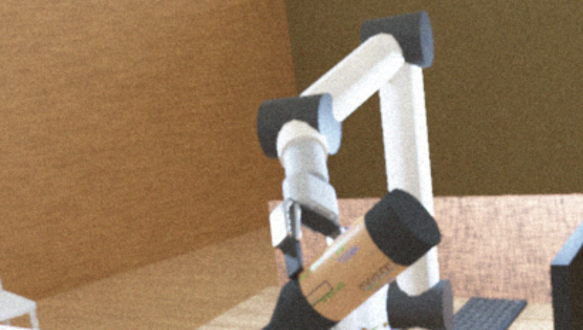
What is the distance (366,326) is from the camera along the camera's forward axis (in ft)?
4.338

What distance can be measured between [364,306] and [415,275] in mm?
174

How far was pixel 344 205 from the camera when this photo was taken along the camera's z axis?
1882 millimetres

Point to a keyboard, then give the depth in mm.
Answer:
[481,325], 1456 mm

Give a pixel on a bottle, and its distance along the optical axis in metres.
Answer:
(349, 272), 0.741 metres

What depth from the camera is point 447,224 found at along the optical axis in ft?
5.697

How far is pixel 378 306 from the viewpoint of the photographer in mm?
1330

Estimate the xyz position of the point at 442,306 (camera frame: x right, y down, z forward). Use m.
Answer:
(0.256, 0.240, 1.158)

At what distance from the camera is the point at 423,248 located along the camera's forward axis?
0.713 metres

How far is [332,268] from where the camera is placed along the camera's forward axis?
753 mm

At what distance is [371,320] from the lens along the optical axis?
1.315 metres

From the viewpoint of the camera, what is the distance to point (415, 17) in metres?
1.137

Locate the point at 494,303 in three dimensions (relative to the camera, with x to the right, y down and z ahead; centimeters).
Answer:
(46.4, 31.9, 157.2)
